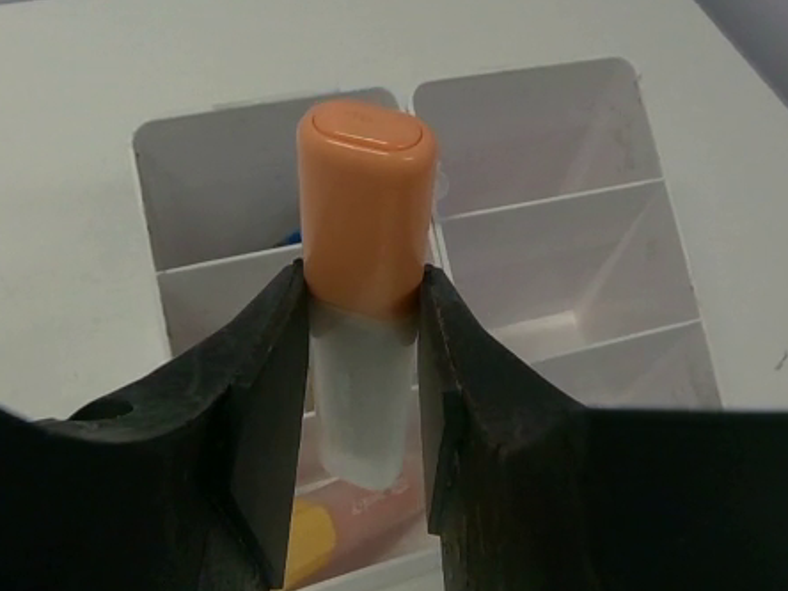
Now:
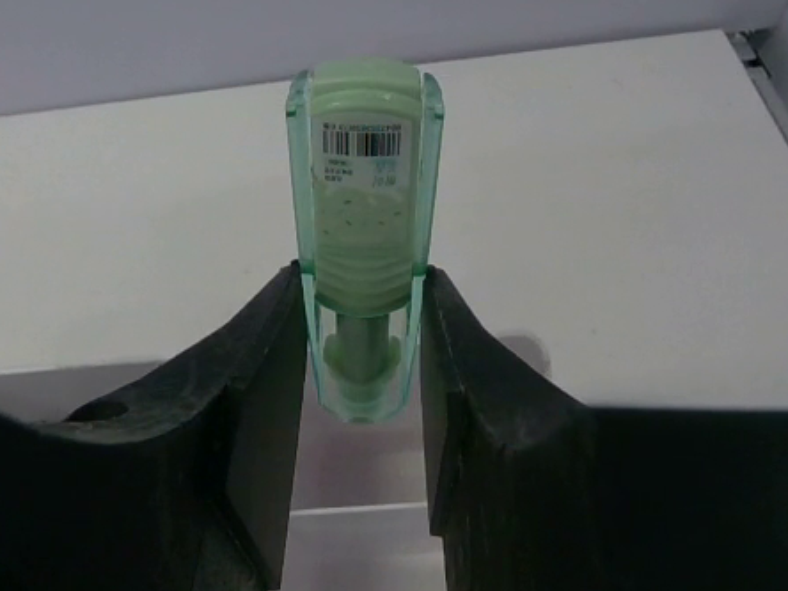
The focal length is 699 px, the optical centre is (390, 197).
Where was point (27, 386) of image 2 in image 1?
[178, 137]
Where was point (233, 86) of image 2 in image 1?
out of view
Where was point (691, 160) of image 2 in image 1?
[629, 20]
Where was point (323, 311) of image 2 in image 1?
moved
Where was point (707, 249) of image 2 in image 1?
[659, 82]
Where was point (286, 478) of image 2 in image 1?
on the gripper
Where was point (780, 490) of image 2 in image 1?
on the gripper
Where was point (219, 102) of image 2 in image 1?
out of view
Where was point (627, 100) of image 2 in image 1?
out of view
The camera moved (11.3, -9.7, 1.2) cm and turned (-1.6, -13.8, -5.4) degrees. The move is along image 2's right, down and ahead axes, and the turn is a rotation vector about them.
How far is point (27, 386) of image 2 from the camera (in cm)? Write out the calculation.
Match in image 1: (178, 137)
Lens distortion: small
Without the rotation = (178, 137) rotated by (1.6, 13.8, 5.4) degrees = (359, 109)
Parallax in x = 359 - 27 = 332 px
Pixels from centre = 359 - 390 = -31 px
Depth = (focal length × move right - pixels from centre × move ahead) / parallax = (699 × 11.3 - (-31) × 1.2) / 332 = (7898.7 - (-37.2)) / 332 = 7935.9 / 332 = 23.9 cm
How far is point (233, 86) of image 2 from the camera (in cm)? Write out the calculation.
Match in image 1: out of view, so can't triangulate
Depth by eye ≈ 48.4 cm
